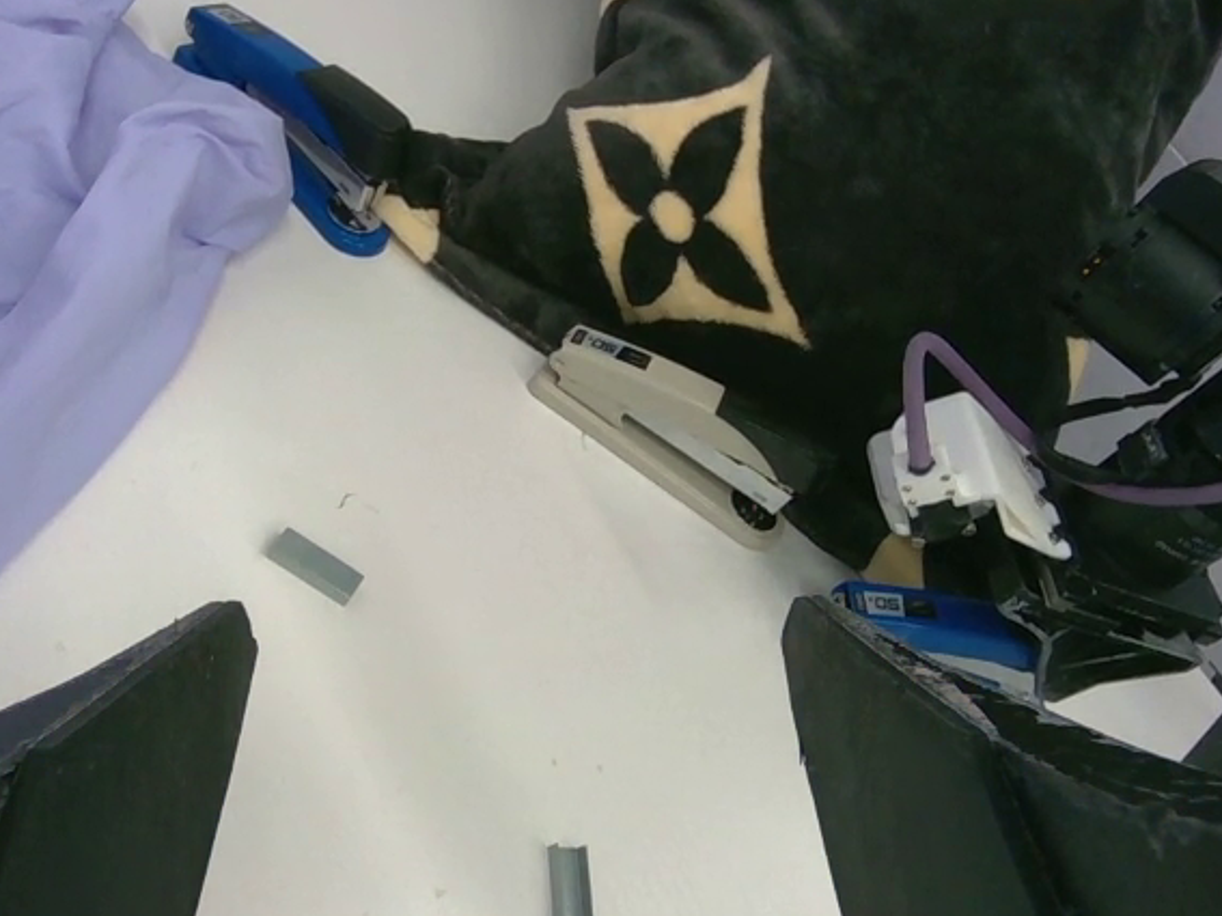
required jaw opening for the pale grey long stapler seen at column 645, row 404	0.06m
the pale grey long stapler seen at column 645, row 404 length estimate	0.14m
the blue stapler seen at column 345, row 128 distance to camera	0.44m
